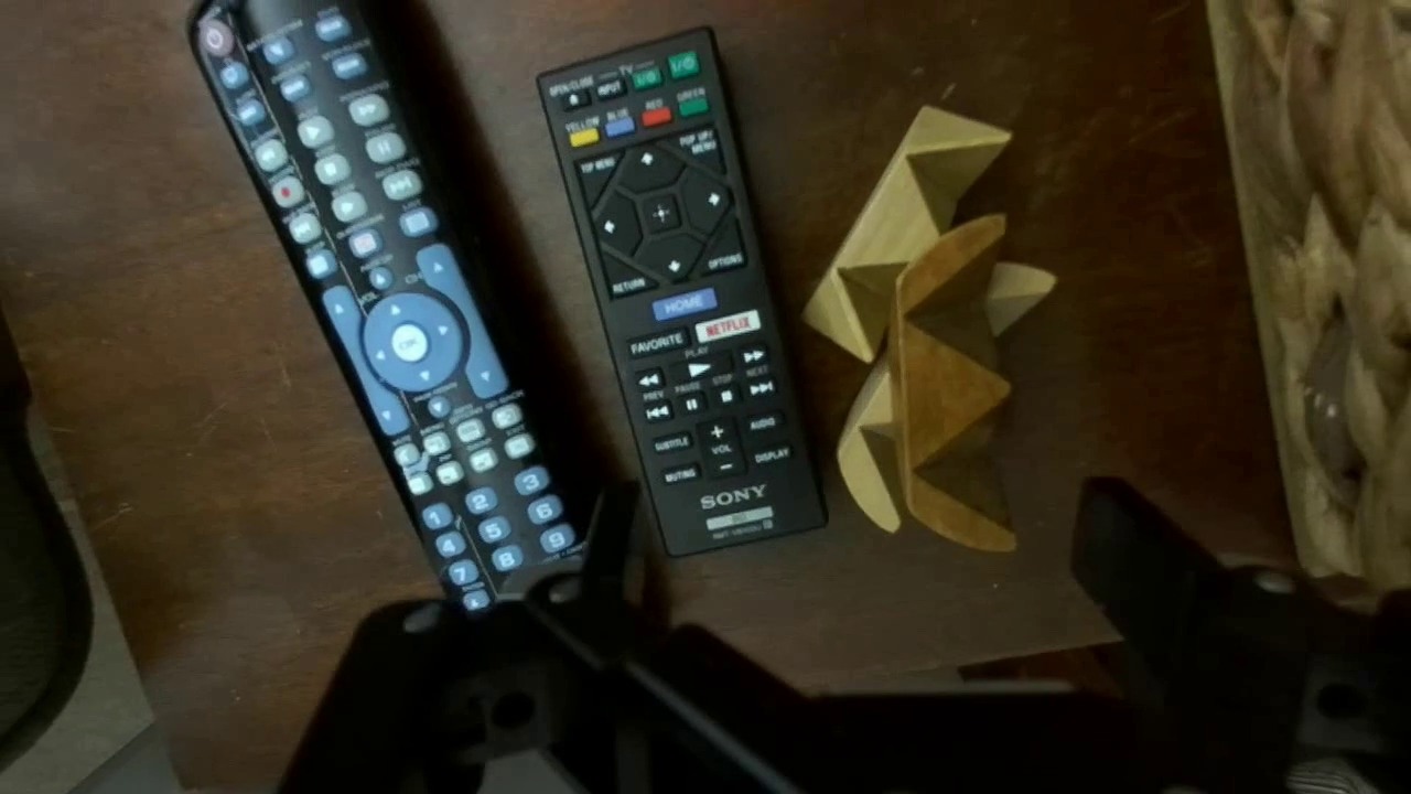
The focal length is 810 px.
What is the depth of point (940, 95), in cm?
20.8
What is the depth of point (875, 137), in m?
0.21
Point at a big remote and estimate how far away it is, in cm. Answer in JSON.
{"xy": [409, 343], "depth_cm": 20.3}
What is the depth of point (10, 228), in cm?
23.9
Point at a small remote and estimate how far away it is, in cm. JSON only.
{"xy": [681, 297], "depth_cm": 20.4}
